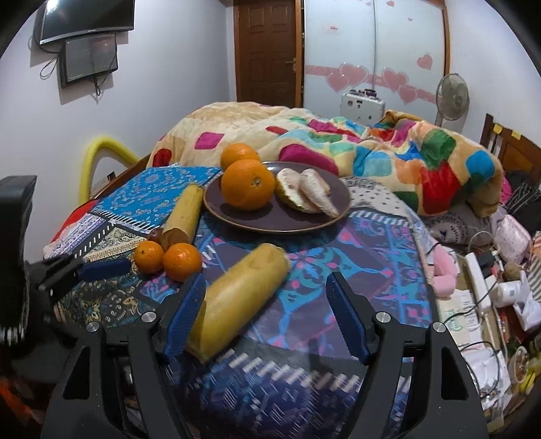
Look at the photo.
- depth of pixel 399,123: 74.2 centimetres.
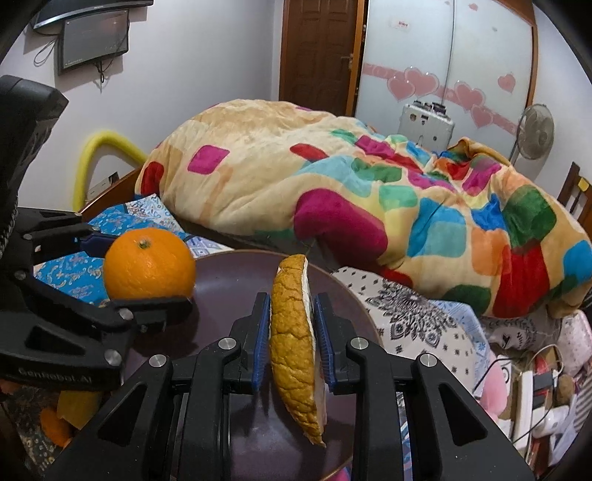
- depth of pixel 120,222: 25.8 centimetres.
